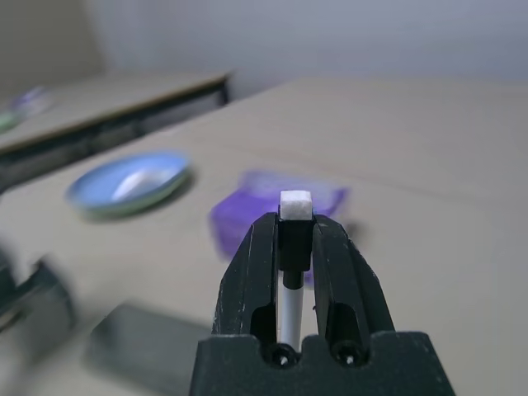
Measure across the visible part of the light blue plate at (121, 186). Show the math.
True size ≈ 18.3 cm
Edges: (71, 203), (188, 166)
Size in the image = sqrt((188 - 71)^2 + (203 - 166)^2) = 123 px
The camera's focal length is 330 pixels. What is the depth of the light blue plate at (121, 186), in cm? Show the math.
Distance = focal length * true size / size in the image = 330 * 18.3 / 123 = 49.1 cm
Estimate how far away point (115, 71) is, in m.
2.162
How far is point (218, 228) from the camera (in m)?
0.358
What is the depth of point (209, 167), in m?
0.599
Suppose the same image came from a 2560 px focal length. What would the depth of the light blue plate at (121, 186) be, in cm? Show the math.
Distance = focal length * true size / size in the image = 2560 * 18.3 / 123 = 380.9 cm
